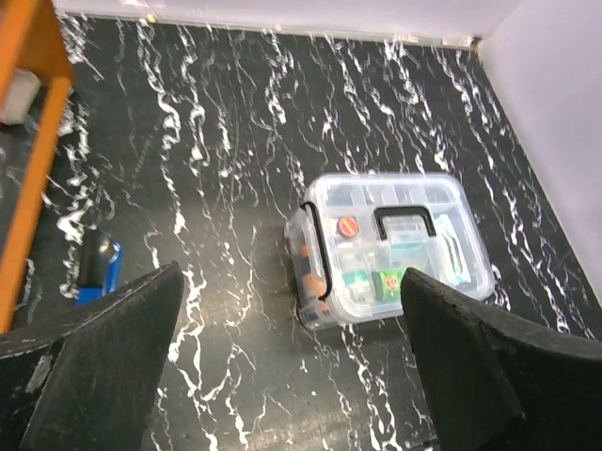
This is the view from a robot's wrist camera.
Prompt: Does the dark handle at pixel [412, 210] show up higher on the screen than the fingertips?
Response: Yes.

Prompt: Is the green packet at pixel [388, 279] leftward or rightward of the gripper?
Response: To reach the green packet at pixel [388, 279], the hand has to go right.

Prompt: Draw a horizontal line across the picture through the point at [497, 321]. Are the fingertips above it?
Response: Yes.

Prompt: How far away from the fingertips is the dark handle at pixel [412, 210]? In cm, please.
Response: Right now, the dark handle at pixel [412, 210] is 32.9 cm from the gripper tips.

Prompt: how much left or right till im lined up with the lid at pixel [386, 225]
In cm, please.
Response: Taken left-right from the claw, the lid at pixel [386, 225] is located 10.5 cm to the right.

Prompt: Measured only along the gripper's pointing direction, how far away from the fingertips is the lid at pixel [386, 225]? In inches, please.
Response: The forward distance from the fingertips along the gripper's axis to the lid at pixel [386, 225] is 7.7 in.

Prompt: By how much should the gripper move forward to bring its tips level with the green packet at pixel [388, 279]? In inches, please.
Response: The fingertips would draw level with the green packet at pixel [388, 279] after a forward move of 5.4 in.

